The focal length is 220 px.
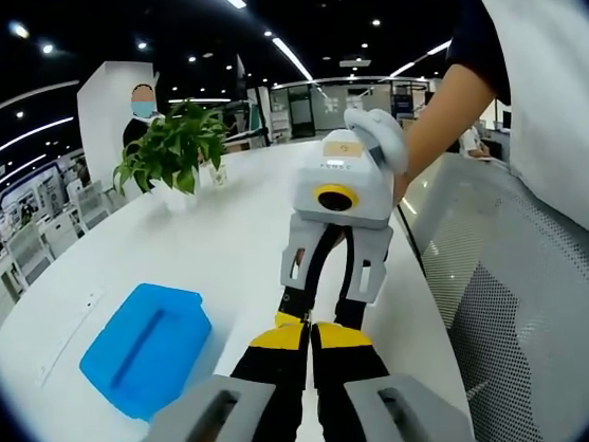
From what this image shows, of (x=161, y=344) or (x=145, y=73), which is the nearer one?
(x=161, y=344)

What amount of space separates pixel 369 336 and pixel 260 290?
16.0 centimetres

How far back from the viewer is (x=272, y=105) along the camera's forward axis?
16.893ft

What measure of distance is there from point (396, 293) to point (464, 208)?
0.515ft

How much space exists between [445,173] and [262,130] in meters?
1.86

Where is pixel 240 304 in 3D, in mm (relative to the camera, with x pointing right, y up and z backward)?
(-73, -110, -278)

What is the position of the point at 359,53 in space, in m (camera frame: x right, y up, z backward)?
(1.461, 4.006, -4.050)

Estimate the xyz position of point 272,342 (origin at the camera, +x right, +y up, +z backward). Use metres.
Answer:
(-0.010, -0.053, -0.087)

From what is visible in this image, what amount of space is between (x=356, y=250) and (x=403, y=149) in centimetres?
8.4

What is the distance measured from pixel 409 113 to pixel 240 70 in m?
4.92

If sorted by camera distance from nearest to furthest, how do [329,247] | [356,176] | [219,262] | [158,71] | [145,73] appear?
[356,176] < [329,247] < [219,262] < [145,73] < [158,71]

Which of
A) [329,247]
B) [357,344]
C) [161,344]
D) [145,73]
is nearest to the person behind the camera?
[357,344]

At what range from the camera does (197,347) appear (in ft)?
0.68

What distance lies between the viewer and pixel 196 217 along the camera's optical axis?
0.59 meters

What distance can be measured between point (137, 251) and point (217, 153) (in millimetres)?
369

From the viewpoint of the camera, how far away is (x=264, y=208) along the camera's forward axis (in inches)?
22.14

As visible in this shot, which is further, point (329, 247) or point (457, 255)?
point (457, 255)

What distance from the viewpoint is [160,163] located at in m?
0.53

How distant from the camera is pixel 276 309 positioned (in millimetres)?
263

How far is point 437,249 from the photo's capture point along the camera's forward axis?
28.6 cm

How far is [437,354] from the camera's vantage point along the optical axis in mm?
157

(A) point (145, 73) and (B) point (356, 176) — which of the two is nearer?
(B) point (356, 176)

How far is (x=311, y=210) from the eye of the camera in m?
0.17
